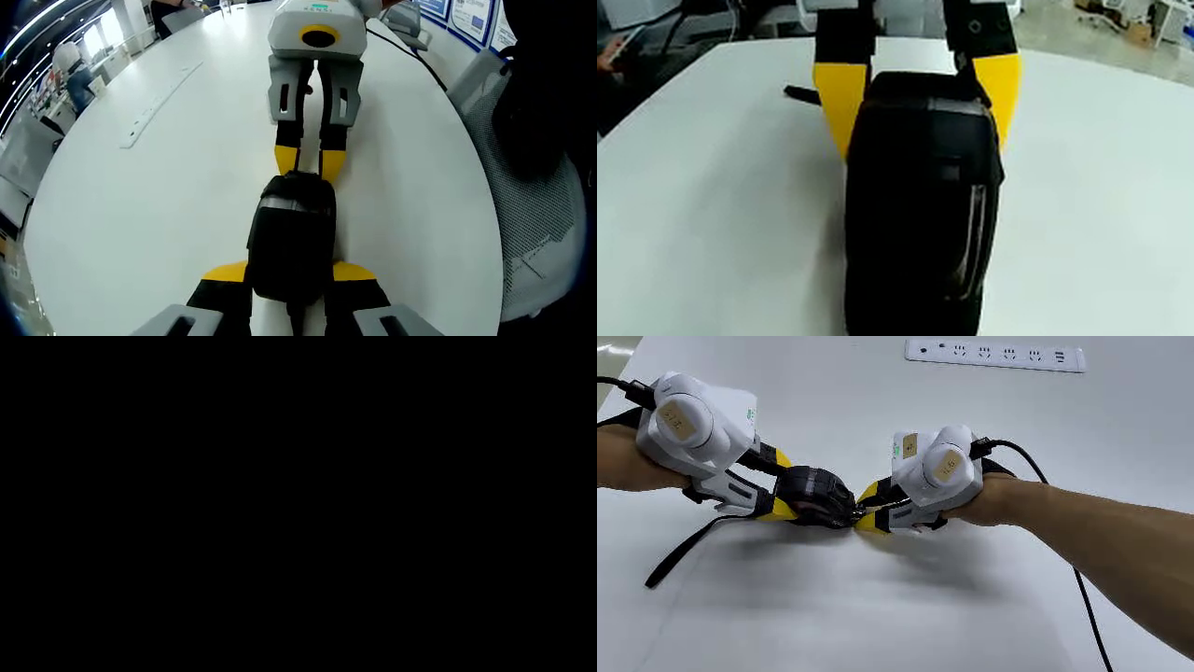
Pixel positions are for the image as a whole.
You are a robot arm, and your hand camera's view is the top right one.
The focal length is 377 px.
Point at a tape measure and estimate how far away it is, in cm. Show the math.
Pixel: (923, 214)
Opposite edges: (845, 234), (991, 238)
Size in the image = √((991 - 845)² + (238 - 234)²) = 146 px
True size ≈ 4.1 cm
Depth = focal length · true size / size in the image = 377 · 4.1 / 146 = 10.6 cm
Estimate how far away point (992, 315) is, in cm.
15.7
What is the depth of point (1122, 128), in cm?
30.6
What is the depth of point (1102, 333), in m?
0.148
